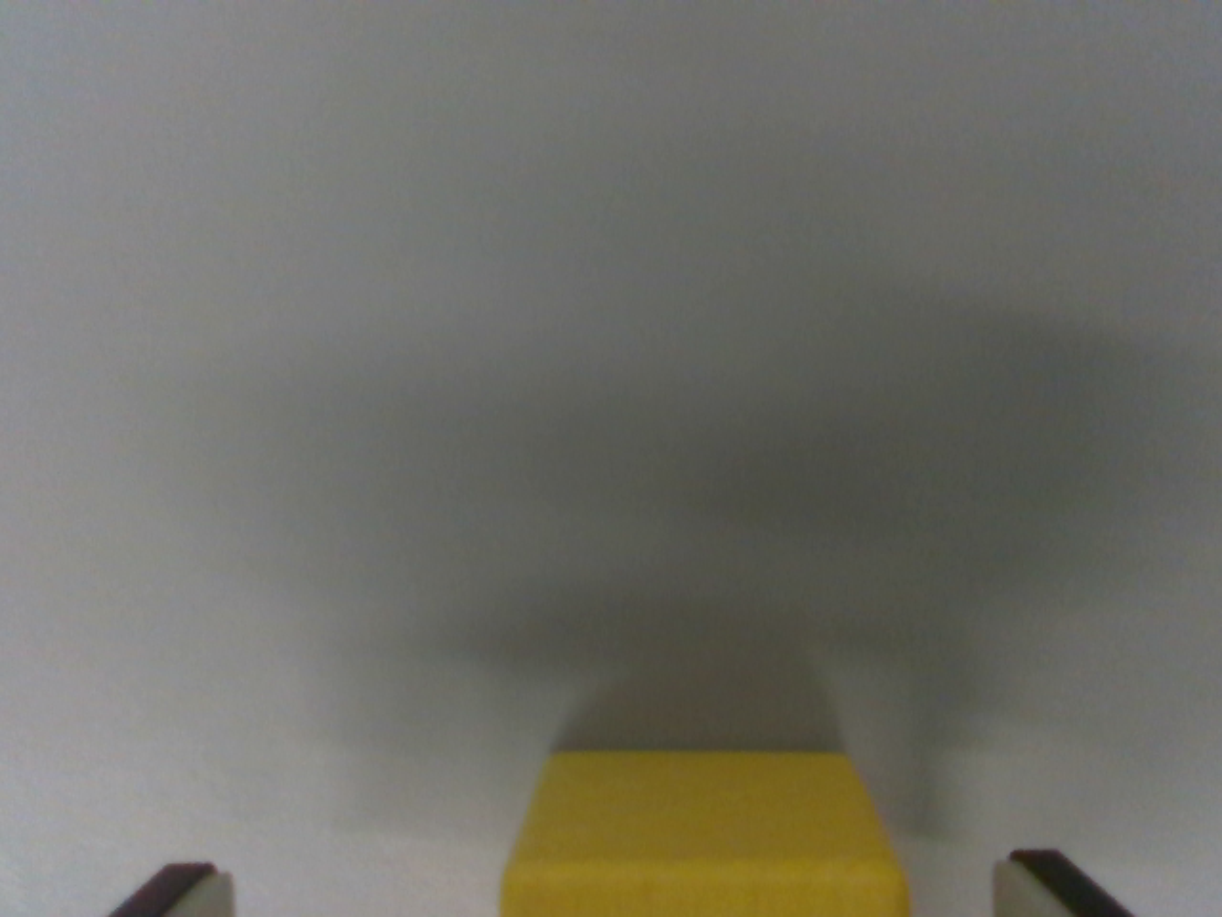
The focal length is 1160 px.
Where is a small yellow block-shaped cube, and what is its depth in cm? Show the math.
Pixel: (631, 831)
Opposite edges: (522, 833), (884, 833)
Span in the image = 884 - 522 = 362 px
Physical span ≈ 4.3 cm
Distance from the camera = focal length * physical span / span in the image = 1160 * 4.3 / 362 = 13.8 cm
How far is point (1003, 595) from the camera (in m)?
0.165
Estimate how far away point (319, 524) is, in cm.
16.8
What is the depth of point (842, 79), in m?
0.161
